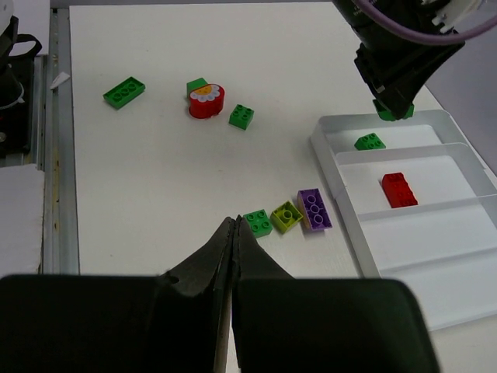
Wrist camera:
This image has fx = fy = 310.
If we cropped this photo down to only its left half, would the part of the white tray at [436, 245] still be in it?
no
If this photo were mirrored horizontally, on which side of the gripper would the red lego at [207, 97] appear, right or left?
right
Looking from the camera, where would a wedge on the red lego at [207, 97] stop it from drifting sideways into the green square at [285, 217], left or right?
right
